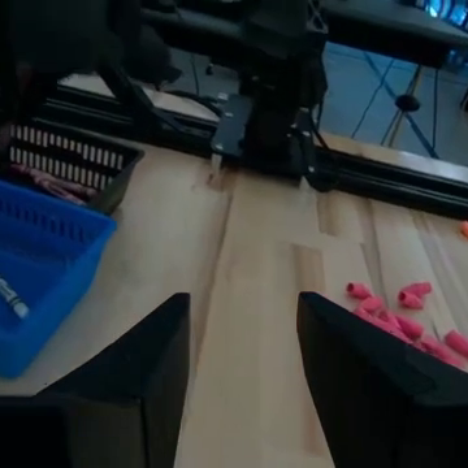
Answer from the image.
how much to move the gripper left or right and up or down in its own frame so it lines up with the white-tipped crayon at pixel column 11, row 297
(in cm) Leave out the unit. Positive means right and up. [-14.0, -7.9]
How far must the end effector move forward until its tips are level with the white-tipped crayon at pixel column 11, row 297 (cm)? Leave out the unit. 14.8
